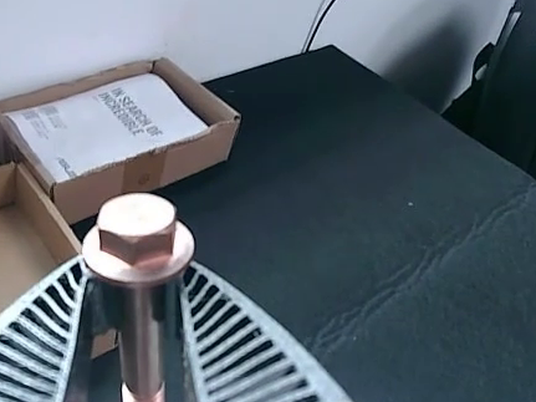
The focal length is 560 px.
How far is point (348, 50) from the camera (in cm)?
79.8
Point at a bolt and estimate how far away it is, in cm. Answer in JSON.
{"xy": [136, 223], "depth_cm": 11.5}
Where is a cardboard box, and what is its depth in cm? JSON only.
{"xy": [149, 171], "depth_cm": 48.4}
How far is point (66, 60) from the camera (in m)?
0.51
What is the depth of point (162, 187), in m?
0.50
